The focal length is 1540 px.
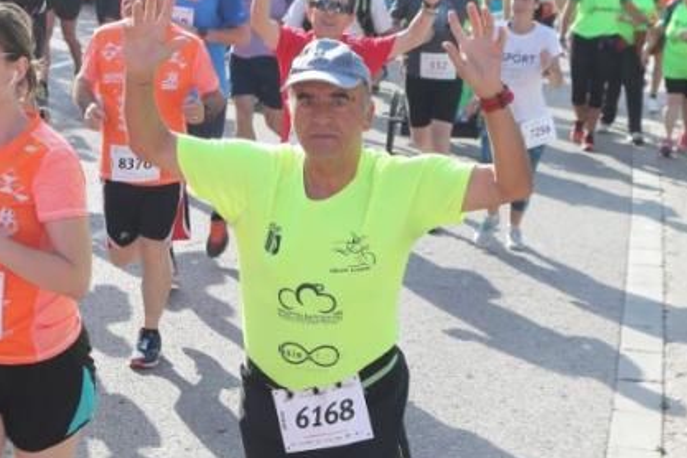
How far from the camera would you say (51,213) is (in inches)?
154

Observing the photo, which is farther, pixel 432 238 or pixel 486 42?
pixel 432 238

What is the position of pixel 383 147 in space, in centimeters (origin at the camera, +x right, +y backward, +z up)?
(35, -1375, 72)

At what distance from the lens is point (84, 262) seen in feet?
12.9

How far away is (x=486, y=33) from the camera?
3.84 m

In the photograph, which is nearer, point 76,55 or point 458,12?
point 458,12

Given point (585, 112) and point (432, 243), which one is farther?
point (585, 112)

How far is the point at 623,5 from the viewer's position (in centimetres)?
1406

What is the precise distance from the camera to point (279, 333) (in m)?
3.85

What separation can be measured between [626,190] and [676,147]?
234cm

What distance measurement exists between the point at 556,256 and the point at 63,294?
6.67 m

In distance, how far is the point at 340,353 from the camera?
381cm

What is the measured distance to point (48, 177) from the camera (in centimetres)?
396

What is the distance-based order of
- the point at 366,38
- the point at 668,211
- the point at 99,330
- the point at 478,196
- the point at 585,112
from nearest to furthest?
the point at 478,196 → the point at 99,330 → the point at 366,38 → the point at 668,211 → the point at 585,112

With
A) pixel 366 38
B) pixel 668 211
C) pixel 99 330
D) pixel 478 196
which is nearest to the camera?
pixel 478 196

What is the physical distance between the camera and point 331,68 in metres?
3.72

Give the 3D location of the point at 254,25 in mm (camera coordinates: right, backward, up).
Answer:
(-520, -9091, 1181)

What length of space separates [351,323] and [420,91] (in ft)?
22.7

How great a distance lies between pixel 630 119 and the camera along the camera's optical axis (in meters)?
15.2

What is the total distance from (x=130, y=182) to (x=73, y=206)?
3.20 m

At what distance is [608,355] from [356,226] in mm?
4460

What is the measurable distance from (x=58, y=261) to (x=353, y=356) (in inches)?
30.8

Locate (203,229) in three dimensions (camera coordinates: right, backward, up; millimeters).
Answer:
(-935, -10305, -7)
